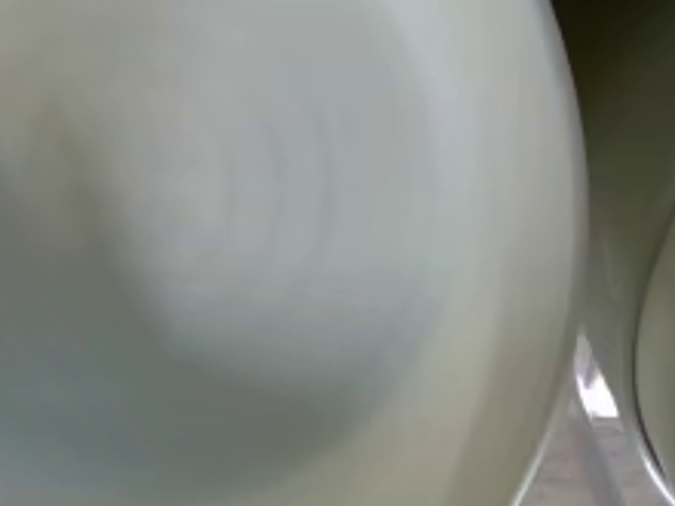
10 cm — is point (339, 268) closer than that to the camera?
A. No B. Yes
A. No
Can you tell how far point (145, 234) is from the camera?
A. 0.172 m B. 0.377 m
A. 0.172 m
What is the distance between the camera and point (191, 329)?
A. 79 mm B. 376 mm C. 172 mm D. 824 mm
C. 172 mm
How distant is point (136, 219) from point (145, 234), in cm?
0.3 cm.
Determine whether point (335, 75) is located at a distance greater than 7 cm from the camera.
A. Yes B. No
A. Yes
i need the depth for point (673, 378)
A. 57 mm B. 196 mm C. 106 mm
C. 106 mm
